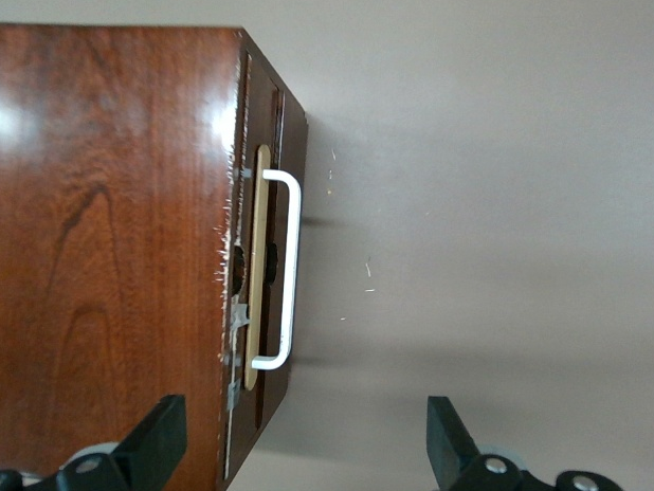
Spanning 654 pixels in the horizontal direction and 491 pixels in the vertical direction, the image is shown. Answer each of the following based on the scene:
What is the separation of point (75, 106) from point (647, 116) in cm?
54.2

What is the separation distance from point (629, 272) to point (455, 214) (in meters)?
0.197

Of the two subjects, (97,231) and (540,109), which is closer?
(97,231)

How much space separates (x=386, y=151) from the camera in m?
0.475

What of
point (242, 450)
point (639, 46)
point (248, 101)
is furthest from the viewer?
point (639, 46)

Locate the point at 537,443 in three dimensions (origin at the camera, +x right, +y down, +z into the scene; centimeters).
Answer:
(24.2, 22.8, 46.1)

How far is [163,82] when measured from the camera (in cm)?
28.8

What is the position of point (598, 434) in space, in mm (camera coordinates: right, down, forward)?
(307, 213, 451)

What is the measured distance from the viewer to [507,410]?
465mm

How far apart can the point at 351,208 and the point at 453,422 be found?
0.372 m

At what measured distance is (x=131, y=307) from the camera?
0.299m

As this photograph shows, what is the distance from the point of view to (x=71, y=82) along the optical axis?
0.298 m

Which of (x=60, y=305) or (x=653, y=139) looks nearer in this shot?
(x=60, y=305)

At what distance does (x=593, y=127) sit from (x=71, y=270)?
1.704 feet

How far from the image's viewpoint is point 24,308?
12.30 inches

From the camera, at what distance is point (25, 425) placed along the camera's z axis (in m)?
0.317

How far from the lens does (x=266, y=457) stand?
0.510 m

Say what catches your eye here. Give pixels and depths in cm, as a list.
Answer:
- handle (291, 268): 33.2 cm
